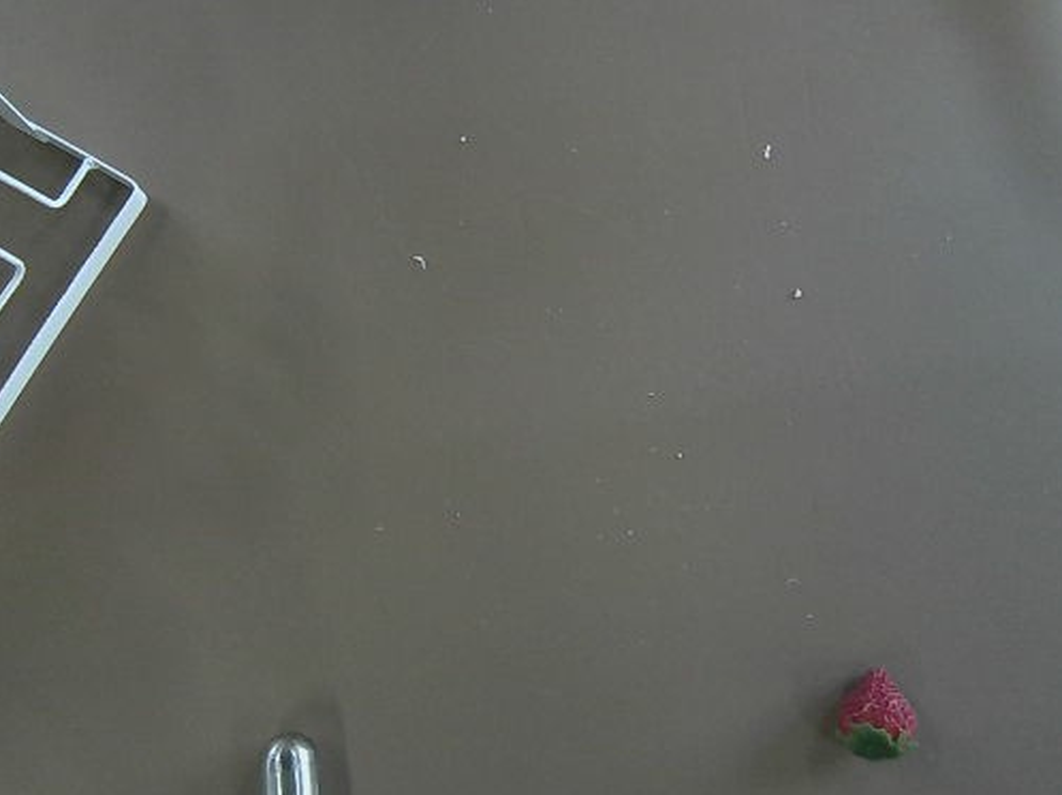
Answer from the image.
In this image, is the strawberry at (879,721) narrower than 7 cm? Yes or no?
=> Yes
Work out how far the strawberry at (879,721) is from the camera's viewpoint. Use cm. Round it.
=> 41
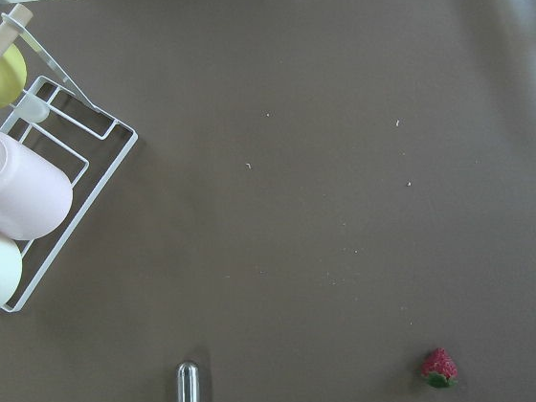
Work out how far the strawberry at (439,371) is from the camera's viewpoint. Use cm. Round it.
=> 43
